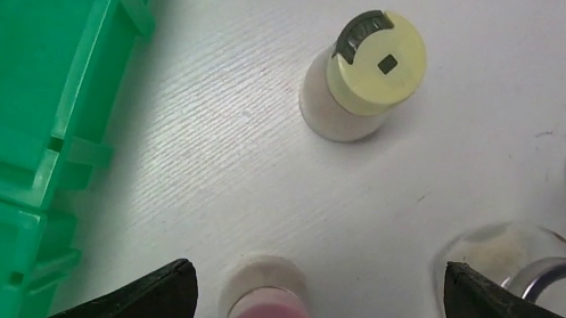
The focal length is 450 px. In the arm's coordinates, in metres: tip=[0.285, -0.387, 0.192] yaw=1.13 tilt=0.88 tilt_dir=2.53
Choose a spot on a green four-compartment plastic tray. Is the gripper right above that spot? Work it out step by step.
Green four-compartment plastic tray: at (63, 10)
Spot straight below the gripper: (278, 239)
Offset right in the picture ≈ -0.141 m
Offset up in the picture ≈ 0.151 m
Picture right, in the arm's axes = (cos(yaw), sin(yaw)) = (cos(1.13), sin(1.13)) = (0.427, 0.904)
Picture up, in the arm's axes = (-sin(yaw), cos(yaw)) = (-0.904, 0.427)
Move = offset right * picture right + offset up * picture up = -0.141 * (0.427, 0.904) + 0.151 * (-0.904, 0.427) = (-0.197, -0.063) m
Goal = tip + move = (0.285, -0.387) + (-0.197, -0.063) = (0.088, -0.450) m
Distance to move = sqrt((-0.197)^2 + (-0.063)^2) = 0.207 m
Lined up (within 0.02 m)? 0.207 >= 0.02, so no
